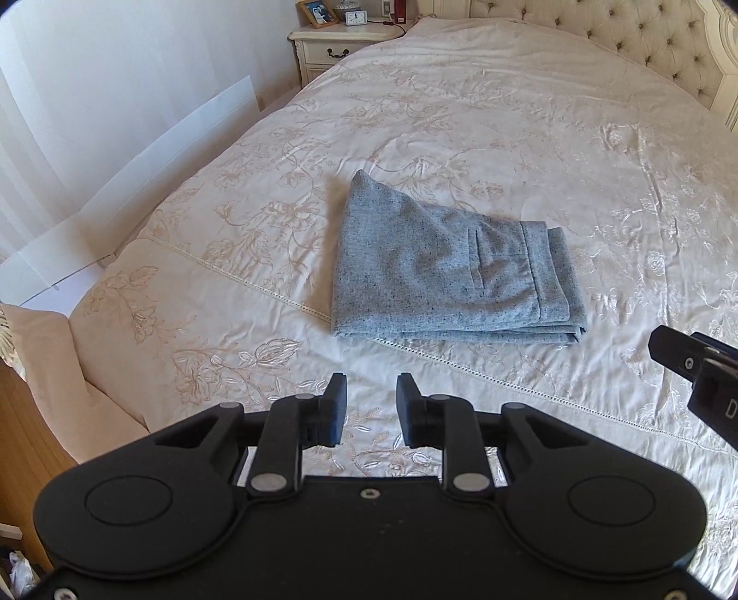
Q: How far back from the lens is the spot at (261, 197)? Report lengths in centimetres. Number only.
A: 53.6
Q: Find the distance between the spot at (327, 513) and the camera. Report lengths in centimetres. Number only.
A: 5.2
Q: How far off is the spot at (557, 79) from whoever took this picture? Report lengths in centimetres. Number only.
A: 86.9
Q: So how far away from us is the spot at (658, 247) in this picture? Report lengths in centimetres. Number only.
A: 47.3
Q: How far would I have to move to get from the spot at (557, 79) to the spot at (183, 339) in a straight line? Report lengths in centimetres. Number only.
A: 128.6
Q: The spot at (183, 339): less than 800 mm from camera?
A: yes
